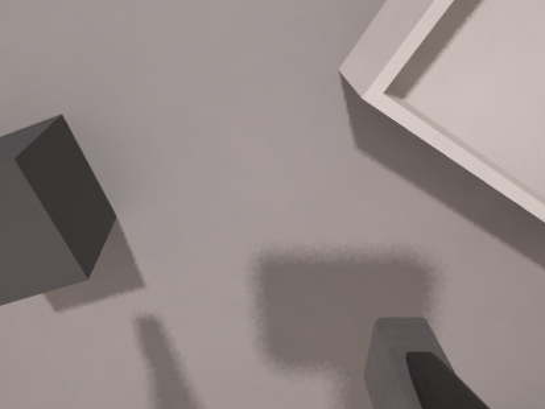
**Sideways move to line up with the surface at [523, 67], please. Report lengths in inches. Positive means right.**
3.6

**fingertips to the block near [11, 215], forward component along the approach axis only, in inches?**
1.8

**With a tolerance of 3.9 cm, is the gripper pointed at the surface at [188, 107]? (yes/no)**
Yes

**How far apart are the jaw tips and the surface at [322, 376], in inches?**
5.2

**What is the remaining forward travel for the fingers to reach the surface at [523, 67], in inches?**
3.0

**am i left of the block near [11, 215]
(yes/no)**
No

